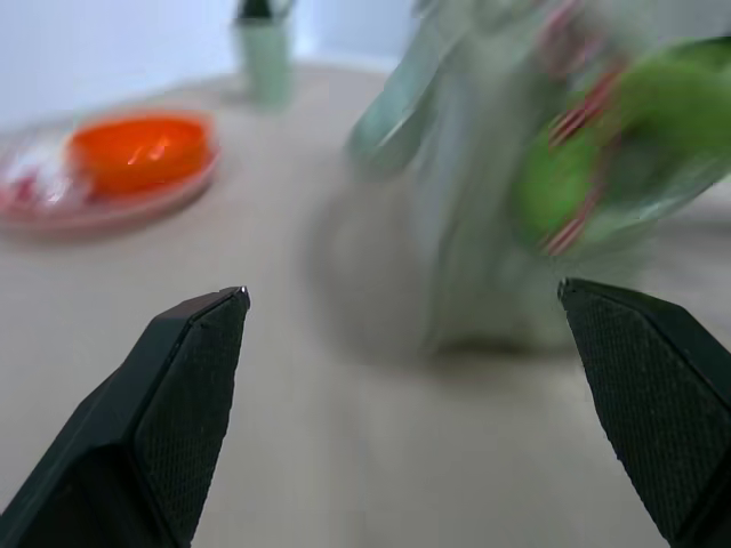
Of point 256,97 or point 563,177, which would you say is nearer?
point 563,177

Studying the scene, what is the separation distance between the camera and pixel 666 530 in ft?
0.22

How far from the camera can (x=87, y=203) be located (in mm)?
345

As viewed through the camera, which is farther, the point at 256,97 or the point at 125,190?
the point at 256,97

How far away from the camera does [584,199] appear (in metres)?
0.16

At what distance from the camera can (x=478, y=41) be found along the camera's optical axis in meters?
0.17

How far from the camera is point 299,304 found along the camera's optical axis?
0.27 metres

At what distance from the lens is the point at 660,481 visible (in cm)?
6.9

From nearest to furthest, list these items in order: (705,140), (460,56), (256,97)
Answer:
1. (705,140)
2. (460,56)
3. (256,97)

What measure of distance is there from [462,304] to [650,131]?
0.10 meters

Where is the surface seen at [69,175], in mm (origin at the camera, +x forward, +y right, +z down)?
(347, -232, -79)

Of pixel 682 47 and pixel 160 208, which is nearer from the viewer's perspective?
pixel 682 47

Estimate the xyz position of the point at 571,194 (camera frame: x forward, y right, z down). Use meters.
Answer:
(0.159, 0.073, -0.029)

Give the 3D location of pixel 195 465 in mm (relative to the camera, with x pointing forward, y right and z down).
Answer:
(71, -27, 30)

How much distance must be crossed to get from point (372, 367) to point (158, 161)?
23.1 centimetres

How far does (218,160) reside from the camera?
0.45m

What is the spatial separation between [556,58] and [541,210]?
5.2cm

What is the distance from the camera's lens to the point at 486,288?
195 millimetres

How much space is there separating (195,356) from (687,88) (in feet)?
0.53

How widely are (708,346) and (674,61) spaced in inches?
4.65

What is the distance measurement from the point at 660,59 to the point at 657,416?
12.5cm

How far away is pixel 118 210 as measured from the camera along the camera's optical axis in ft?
1.09

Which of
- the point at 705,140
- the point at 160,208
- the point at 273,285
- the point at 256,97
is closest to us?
the point at 705,140
